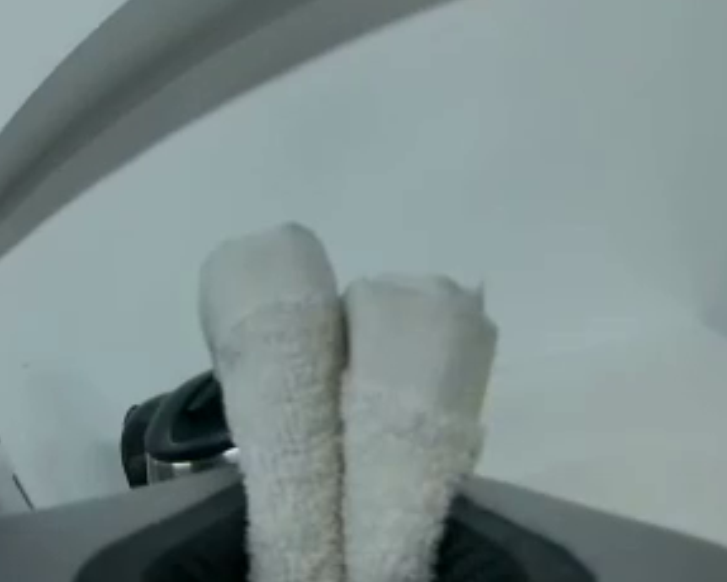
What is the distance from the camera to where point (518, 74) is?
0.440 metres

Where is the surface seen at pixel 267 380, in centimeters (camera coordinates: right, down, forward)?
(-2.1, 2.0, 8.0)

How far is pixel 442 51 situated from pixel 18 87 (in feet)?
2.474

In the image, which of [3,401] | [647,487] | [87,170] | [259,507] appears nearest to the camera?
[259,507]

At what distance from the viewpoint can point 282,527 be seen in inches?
2.71

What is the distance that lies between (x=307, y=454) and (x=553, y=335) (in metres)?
0.525

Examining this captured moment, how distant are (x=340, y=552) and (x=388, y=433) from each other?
2.6 centimetres

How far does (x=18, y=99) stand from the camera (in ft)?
1.658

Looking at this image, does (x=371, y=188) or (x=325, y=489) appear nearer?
(x=325, y=489)

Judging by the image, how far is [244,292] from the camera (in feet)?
0.297

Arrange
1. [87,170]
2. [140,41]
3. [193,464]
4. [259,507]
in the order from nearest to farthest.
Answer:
[259,507]
[193,464]
[140,41]
[87,170]

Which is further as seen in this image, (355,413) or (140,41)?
(140,41)

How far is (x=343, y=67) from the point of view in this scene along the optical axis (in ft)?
1.635

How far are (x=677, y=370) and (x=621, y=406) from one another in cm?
9.4

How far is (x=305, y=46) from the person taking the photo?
50.4cm

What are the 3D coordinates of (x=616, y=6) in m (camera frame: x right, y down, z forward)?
(0.339, -0.367, 0.376)

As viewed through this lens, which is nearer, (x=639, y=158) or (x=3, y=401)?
(x=639, y=158)

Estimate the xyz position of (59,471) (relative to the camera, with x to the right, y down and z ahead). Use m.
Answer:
(-1.090, 0.679, 1.096)

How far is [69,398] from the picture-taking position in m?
0.926

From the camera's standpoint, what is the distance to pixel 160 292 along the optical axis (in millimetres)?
703

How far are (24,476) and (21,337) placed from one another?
0.878 meters

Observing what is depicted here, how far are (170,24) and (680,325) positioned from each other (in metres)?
0.898

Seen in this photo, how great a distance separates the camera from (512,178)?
0.479 metres
